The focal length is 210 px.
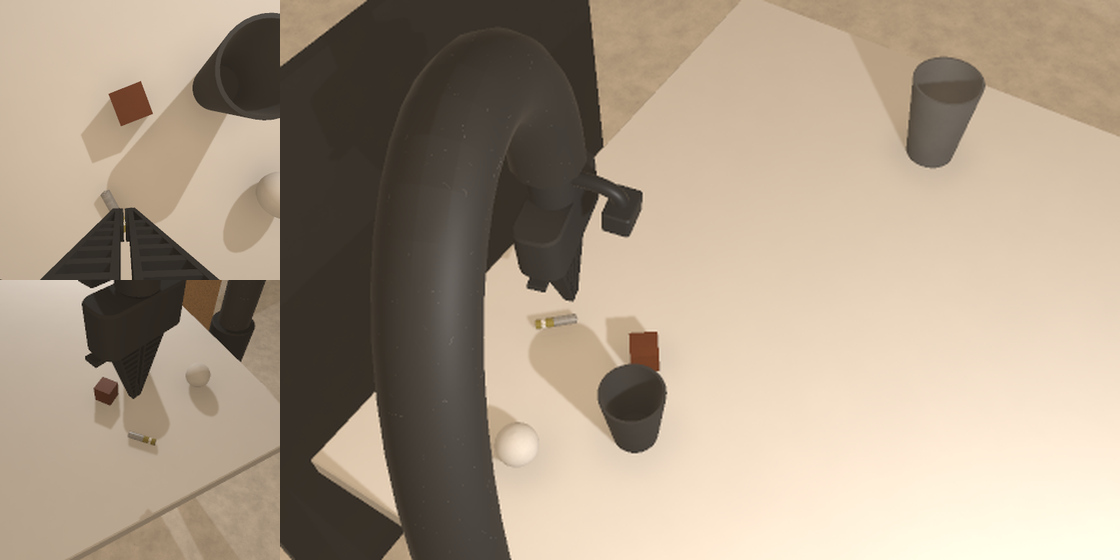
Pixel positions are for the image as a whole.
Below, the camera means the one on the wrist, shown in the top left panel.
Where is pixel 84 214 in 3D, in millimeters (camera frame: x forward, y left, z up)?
(218, 58, -77)

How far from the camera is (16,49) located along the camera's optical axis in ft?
0.655

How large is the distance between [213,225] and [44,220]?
17.6 cm

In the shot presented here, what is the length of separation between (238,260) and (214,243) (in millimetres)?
31

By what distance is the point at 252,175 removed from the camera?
8.91 inches

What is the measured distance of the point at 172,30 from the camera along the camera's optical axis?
20.9cm

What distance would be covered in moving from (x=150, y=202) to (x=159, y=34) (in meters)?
0.167

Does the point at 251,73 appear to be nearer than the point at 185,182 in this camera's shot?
Yes

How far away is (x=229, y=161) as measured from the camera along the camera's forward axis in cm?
22.4

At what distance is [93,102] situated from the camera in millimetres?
209

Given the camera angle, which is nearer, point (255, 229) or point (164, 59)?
point (164, 59)

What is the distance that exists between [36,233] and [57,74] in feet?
0.542

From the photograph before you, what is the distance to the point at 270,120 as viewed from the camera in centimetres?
22.3

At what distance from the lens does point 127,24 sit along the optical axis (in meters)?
0.205

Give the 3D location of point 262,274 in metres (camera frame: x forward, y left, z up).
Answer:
(0.237, -0.129, -0.142)

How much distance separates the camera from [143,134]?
0.215 m

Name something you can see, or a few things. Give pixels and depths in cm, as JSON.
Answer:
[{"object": "block", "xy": [130, 103], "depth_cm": 18.3}, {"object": "battery", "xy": [110, 202], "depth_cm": 20.9}, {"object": "cup", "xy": [260, 69], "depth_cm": 18.4}]
